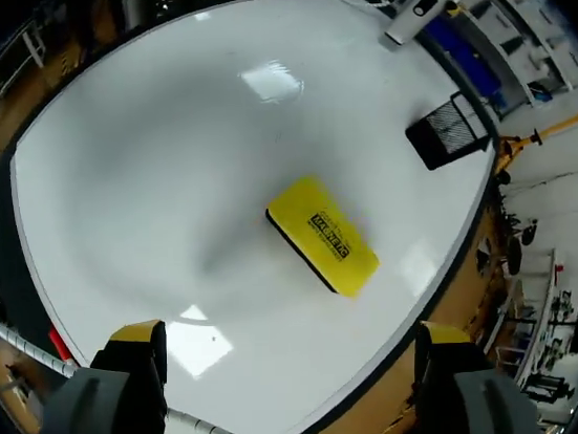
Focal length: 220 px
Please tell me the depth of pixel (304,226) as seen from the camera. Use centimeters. I'd say 18.3cm.
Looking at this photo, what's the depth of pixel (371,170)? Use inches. Its depth is about 9.5in.
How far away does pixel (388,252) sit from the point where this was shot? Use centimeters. It's 22.7cm away.
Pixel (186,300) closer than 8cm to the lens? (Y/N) N
